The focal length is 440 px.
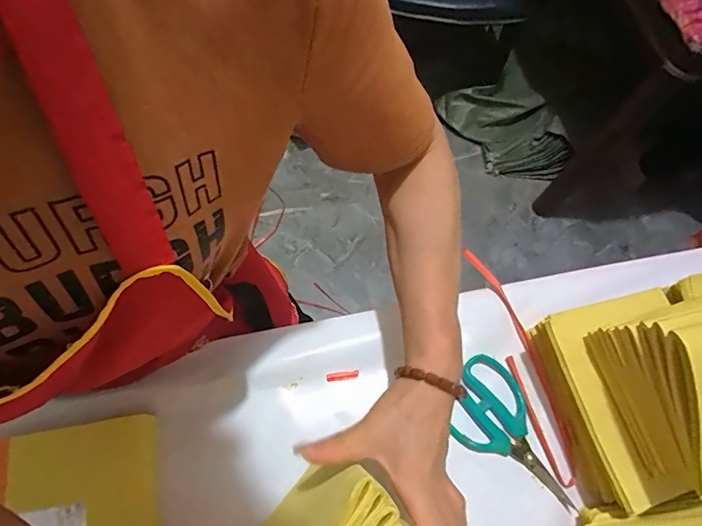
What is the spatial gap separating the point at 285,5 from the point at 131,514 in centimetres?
40.6

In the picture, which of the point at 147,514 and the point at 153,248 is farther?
the point at 147,514

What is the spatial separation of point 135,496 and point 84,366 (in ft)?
0.623

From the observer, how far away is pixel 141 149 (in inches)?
7.47

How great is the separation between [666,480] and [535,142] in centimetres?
141.3

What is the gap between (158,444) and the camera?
0.408 meters

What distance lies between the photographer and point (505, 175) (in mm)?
1616

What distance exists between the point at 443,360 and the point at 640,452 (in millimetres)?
197

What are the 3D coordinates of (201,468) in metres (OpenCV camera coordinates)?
(-0.137, 0.189, 0.404)

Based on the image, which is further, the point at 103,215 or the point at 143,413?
the point at 143,413

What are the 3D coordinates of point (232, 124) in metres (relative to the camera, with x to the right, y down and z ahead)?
(-0.058, -0.068, 0.216)

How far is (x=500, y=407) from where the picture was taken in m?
0.430

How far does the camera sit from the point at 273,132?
23.9 centimetres

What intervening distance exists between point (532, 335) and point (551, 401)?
67mm

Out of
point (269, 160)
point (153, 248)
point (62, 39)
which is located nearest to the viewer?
point (62, 39)

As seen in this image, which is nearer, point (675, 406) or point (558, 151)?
point (675, 406)

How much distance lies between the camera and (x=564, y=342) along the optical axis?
1.282ft

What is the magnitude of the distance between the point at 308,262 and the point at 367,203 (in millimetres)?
304

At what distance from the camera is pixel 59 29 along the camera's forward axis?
0.487ft

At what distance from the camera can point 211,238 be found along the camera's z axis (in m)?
0.254

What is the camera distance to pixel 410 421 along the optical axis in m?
0.290

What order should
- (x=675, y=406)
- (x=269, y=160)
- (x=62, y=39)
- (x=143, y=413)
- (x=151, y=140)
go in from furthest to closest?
(x=143, y=413) → (x=675, y=406) → (x=269, y=160) → (x=151, y=140) → (x=62, y=39)

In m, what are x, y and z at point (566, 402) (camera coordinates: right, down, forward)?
(0.211, 0.137, 0.429)
